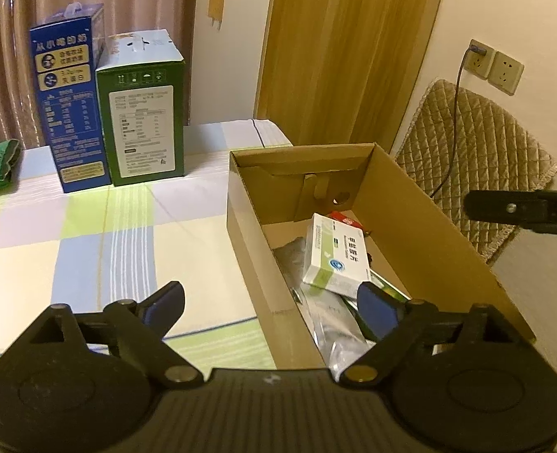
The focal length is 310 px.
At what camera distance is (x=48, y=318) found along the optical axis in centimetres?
7.3

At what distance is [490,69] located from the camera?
559mm

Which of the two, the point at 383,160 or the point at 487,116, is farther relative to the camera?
the point at 487,116

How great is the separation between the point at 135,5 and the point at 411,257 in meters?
1.337

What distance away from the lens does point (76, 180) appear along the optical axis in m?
0.417

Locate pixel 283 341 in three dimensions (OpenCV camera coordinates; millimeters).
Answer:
(5, 101, 257)

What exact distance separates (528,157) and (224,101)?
2.768 feet

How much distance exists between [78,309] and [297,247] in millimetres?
280

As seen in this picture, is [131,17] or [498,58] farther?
[131,17]

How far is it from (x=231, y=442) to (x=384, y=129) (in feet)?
3.189

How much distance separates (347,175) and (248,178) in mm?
149

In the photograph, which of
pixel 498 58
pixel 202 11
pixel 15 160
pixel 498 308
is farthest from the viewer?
pixel 202 11

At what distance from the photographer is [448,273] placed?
12.71 inches

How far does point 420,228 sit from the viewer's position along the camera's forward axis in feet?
1.176

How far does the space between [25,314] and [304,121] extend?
2.323ft

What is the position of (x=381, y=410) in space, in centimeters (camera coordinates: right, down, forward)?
(2.0, 3.6, 5.0)

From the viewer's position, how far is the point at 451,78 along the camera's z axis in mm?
681

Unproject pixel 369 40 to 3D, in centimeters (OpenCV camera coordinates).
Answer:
(22.7, -45.4, 63.4)

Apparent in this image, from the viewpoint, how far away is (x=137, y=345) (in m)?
0.070

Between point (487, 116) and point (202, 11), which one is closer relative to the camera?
point (487, 116)

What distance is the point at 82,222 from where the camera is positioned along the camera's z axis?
39.1 centimetres

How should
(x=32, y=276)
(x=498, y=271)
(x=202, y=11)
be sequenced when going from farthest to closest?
(x=202, y=11) > (x=498, y=271) > (x=32, y=276)

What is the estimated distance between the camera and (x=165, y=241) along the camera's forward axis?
0.400 metres
